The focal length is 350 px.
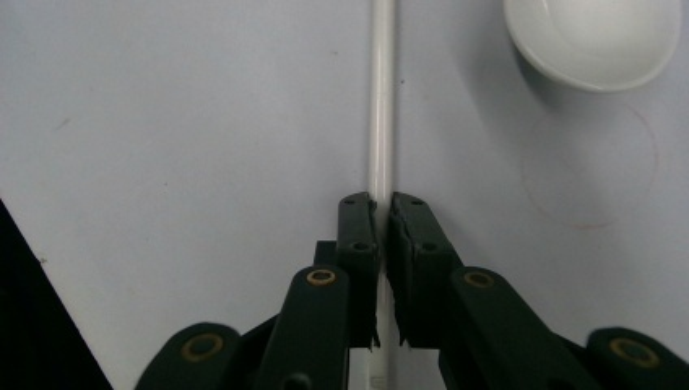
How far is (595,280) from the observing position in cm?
10.7

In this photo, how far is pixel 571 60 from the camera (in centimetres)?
9.6

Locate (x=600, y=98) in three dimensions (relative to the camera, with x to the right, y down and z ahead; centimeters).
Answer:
(7.6, -2.8, 10.3)

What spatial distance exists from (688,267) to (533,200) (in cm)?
5.0

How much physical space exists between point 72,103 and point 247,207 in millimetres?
64

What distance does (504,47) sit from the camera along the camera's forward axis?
0.339 ft

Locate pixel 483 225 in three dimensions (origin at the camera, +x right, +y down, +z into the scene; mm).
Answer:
(42, 9, 107)

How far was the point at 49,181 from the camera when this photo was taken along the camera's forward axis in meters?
0.11

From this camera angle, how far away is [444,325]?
0.230ft

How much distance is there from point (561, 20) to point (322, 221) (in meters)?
0.09

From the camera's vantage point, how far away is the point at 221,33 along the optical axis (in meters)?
0.11

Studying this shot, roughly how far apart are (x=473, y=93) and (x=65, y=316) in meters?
0.15

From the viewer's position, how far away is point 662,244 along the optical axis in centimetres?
10.5

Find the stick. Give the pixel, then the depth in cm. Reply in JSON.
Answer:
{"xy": [382, 98], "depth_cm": 10.5}

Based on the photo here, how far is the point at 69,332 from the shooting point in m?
0.12

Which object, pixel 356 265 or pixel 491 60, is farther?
pixel 491 60
